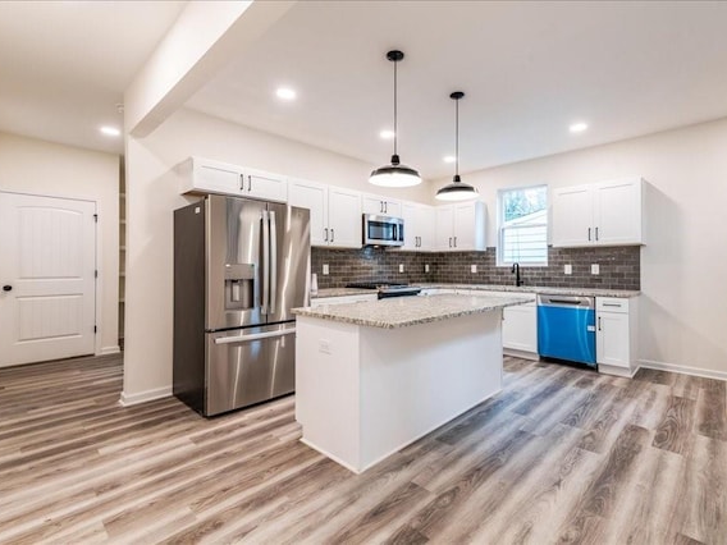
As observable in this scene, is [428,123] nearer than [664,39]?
No

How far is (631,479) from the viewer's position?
208 cm

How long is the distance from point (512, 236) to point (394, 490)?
4506 millimetres

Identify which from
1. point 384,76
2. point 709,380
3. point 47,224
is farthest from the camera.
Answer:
point 47,224

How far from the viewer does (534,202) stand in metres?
5.36

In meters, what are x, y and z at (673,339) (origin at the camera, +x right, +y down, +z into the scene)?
(3.53, 0.76, 4.15)

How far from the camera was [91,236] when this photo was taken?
5.05 m

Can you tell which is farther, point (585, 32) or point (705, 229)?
point (705, 229)

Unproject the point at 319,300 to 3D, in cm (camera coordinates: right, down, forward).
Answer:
(-47, 30, 398)

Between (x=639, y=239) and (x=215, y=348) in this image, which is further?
(x=639, y=239)

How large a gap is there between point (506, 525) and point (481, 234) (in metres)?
4.51

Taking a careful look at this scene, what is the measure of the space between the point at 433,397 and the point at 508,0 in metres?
2.57

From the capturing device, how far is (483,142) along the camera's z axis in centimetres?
459

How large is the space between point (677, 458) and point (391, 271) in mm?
4130

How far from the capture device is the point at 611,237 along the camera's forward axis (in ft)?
14.1

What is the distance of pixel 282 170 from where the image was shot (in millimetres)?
4484

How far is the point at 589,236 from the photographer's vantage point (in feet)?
14.6

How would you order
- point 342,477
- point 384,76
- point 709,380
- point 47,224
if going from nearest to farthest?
point 342,477, point 384,76, point 709,380, point 47,224

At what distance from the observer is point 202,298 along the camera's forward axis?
3073 mm

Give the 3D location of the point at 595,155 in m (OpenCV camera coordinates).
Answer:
(2.99, -1.50, 4.72)

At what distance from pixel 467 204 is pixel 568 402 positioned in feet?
10.8

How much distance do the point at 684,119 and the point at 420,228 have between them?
334 centimetres

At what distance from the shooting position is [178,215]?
348 cm
